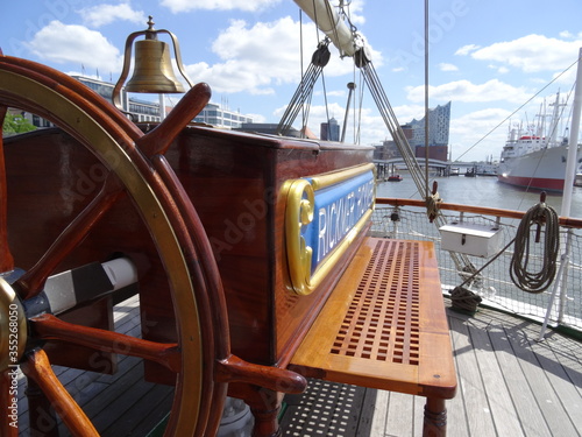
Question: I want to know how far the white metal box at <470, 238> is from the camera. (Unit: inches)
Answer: 140.5

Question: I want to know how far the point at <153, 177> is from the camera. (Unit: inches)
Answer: 62.1

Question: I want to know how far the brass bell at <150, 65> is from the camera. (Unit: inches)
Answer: 94.8

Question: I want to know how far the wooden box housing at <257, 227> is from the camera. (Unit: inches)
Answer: 72.4

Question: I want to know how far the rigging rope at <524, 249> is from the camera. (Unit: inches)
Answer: 139.1

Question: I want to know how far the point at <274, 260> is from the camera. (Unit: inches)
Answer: 72.9

